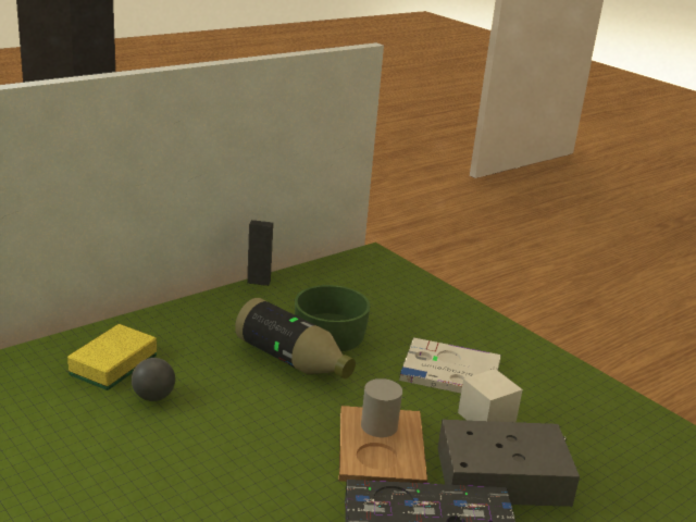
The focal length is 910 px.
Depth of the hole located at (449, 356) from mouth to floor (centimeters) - 0.4 cm
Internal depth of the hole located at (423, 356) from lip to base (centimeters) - 0.7 cm
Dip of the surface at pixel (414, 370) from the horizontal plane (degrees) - 1°
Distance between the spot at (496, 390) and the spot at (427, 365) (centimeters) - 14.6 cm
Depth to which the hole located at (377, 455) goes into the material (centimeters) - 0.6 cm
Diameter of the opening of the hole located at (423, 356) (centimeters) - 2.5 cm
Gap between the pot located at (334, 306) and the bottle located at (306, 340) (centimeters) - 0.6 cm
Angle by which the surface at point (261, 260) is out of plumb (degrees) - 0°
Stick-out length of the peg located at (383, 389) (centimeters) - 5.7 cm
